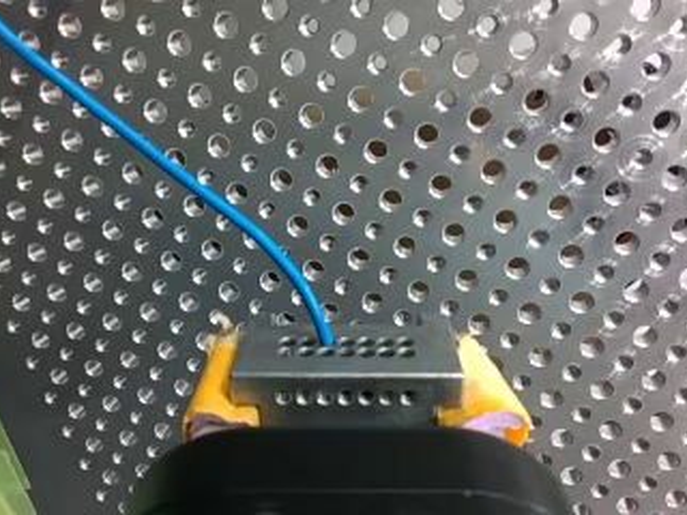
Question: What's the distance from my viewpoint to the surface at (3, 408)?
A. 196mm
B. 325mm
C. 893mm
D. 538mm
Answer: B

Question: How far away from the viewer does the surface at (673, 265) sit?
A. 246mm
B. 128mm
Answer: A

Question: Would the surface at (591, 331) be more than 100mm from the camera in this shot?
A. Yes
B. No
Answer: A

